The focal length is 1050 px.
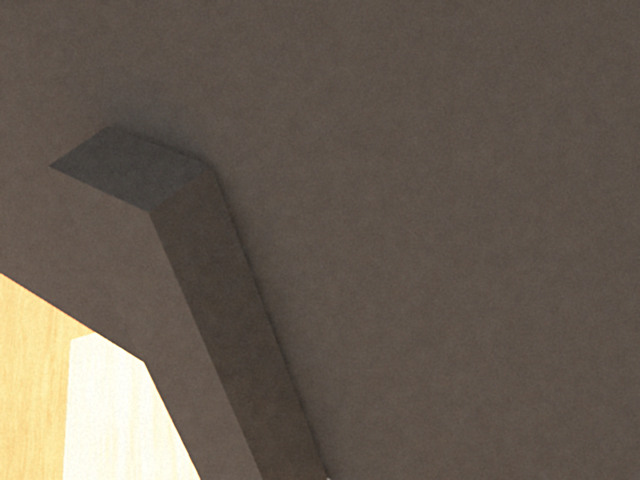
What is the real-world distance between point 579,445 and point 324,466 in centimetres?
15.3

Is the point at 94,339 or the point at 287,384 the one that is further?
the point at 94,339

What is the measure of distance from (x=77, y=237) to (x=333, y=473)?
14.8cm

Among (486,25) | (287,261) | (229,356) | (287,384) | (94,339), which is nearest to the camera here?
(486,25)

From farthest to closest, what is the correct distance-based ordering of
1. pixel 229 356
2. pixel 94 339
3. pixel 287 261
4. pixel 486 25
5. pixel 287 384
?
pixel 94 339 > pixel 287 384 > pixel 229 356 > pixel 287 261 > pixel 486 25

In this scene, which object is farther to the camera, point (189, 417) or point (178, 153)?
point (189, 417)

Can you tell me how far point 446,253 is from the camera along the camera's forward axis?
0.256 metres

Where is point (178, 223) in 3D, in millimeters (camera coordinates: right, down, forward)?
(-42, -5, 311)

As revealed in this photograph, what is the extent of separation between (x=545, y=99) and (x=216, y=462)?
0.800 feet

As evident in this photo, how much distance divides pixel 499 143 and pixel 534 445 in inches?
3.93

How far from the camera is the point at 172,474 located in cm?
60.4

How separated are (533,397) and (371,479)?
0.122 metres

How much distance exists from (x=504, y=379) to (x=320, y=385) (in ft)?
0.324

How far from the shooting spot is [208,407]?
36.9 centimetres

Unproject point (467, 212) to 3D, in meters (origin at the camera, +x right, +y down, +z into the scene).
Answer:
(0.034, -0.006, 0.240)

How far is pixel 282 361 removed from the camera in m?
0.363

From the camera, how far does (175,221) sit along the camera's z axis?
1.018 ft

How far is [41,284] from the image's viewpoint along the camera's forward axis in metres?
0.527

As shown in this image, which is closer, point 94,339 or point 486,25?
point 486,25

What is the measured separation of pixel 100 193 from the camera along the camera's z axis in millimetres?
320

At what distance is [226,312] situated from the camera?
0.336 m

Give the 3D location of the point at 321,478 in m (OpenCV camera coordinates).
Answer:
(0.001, 0.090, 0.398)

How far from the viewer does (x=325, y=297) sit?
31.5 centimetres
